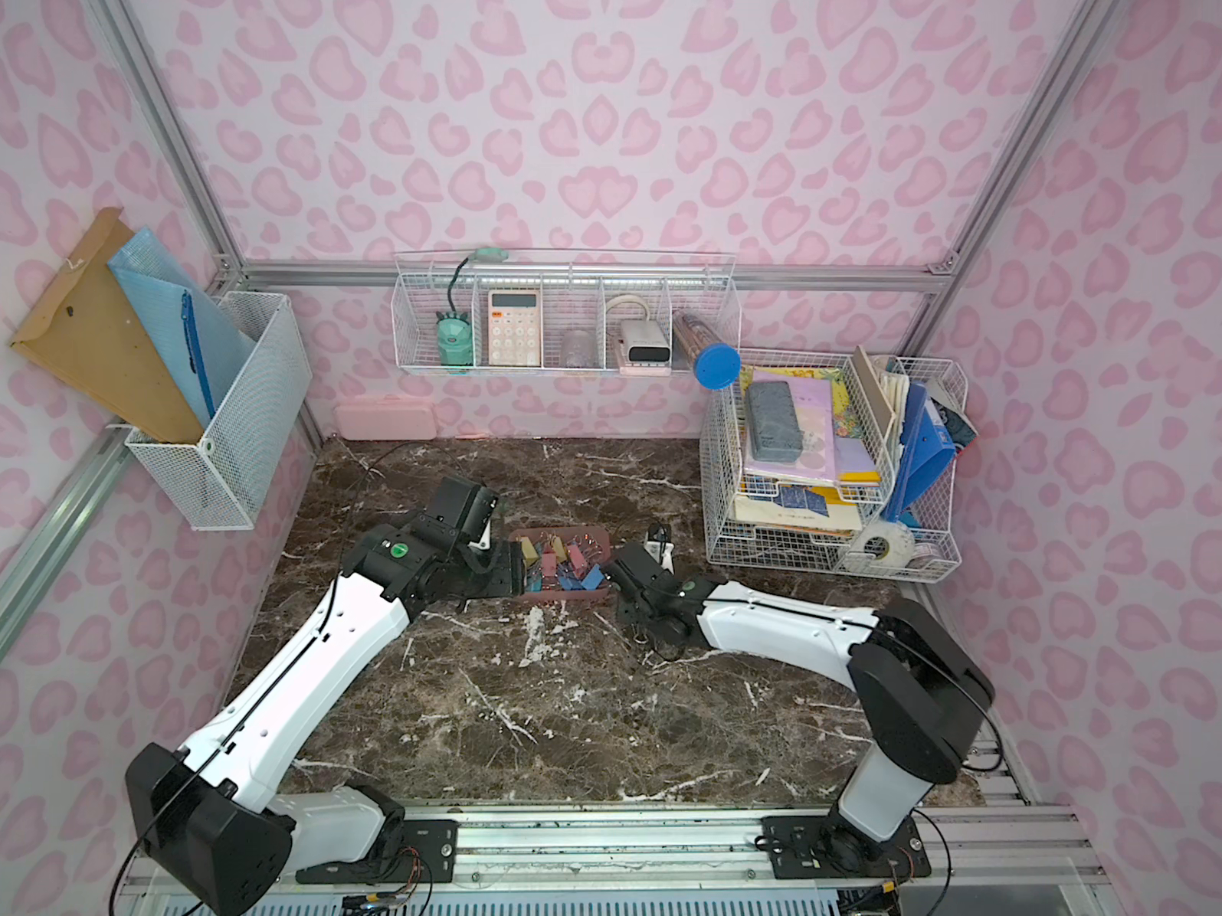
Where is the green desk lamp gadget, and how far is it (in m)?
(456, 329), 0.920 m
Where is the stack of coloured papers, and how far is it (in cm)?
(833, 450), 90.3 cm
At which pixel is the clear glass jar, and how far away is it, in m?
(578, 348), 0.970 m
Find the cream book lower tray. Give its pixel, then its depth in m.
(801, 509), 0.889 m
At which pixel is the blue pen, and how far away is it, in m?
(190, 322), 0.662 m
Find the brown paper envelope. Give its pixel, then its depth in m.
(89, 329), 0.680 m
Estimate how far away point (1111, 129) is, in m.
0.72
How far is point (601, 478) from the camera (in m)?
1.16
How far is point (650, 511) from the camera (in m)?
1.11
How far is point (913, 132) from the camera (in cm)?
82.2
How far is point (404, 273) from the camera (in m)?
0.94
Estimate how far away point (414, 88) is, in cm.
78.5
